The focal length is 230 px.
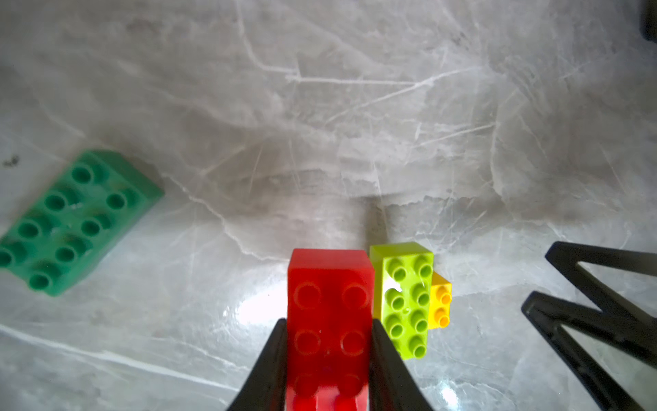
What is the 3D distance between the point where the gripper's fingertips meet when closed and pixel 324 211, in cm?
7.4

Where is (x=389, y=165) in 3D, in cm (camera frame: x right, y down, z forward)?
(4.4, -2.4, 16.0)

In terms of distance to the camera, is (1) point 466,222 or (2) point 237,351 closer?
(2) point 237,351

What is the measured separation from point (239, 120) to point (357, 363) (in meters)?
0.127

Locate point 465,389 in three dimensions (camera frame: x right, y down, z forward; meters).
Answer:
(0.129, 0.162, 0.214)

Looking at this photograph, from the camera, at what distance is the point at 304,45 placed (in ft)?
0.442

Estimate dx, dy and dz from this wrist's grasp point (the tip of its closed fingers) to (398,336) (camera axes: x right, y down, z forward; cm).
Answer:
(4.1, 2.2, 3.8)

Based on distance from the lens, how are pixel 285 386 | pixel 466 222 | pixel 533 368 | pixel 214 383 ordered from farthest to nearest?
pixel 533 368
pixel 466 222
pixel 214 383
pixel 285 386

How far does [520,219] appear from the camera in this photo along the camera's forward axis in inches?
7.65

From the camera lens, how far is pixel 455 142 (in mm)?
168

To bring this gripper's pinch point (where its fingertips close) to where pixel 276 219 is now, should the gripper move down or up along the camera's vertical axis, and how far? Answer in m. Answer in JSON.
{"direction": "up", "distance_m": 0.041}

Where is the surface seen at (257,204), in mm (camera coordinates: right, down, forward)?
(-43, 1, 144)

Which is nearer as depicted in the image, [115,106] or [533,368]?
[115,106]

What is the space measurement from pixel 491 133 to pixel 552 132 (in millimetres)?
61

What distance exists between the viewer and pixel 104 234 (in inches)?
4.36

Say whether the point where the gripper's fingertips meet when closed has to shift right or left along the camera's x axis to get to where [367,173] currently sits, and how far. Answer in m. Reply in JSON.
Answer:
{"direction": "right", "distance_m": 0.027}

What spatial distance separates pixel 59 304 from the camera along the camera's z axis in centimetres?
12.9

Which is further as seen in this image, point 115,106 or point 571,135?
point 571,135

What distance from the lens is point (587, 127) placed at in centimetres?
19.4

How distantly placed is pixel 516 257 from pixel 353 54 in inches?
8.10

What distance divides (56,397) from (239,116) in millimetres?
190

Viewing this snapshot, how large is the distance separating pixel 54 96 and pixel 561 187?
0.349 m

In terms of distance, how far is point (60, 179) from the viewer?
10.3cm

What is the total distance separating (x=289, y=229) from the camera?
0.151m

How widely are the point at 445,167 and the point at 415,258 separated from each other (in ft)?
0.248

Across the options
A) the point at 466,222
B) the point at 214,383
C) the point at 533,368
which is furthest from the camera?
the point at 533,368

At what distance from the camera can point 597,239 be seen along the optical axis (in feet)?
0.723
